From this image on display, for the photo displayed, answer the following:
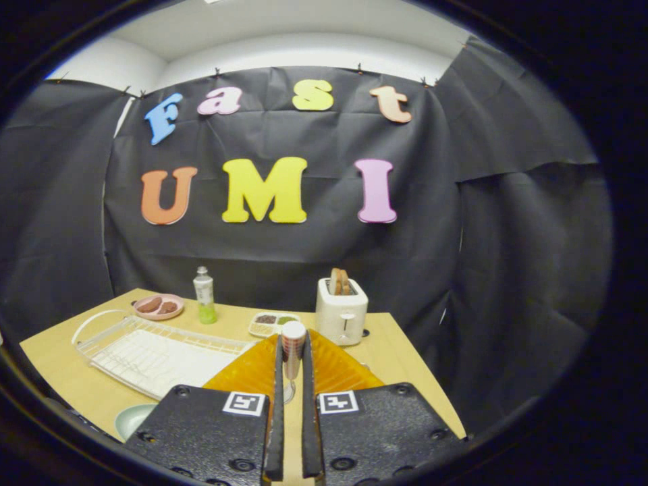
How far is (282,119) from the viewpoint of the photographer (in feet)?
2.67

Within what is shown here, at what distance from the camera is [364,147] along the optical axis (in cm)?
86.1

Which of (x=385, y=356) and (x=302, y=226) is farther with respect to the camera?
(x=302, y=226)

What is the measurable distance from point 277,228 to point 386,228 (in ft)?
1.48

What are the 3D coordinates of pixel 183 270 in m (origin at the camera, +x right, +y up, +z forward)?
(-0.612, -0.137, 0.809)

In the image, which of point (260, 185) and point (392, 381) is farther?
point (260, 185)

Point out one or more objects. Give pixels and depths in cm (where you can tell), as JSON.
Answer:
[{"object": "pale green plate", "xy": [131, 418]}, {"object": "white toaster", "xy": [341, 312], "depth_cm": 53.0}, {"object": "small food tray", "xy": [271, 323], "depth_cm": 63.5}, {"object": "spoon", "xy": [293, 347]}, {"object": "wooden table", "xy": [65, 378]}, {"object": "green-bottomed bottle", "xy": [204, 295], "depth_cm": 58.6}]

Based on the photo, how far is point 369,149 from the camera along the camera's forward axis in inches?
33.95

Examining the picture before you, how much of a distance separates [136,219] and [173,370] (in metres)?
0.86

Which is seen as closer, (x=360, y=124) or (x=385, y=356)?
(x=385, y=356)

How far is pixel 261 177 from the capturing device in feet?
2.73

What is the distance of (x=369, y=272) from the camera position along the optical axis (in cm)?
90.3

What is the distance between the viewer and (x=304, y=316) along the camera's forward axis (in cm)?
73.1

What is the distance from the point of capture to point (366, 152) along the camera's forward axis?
0.86 meters

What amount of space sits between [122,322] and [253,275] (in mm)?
564

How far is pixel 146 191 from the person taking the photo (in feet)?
2.47

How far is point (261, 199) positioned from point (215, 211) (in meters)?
0.20

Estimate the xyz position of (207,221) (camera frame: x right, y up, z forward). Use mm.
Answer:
(-482, 110, 814)
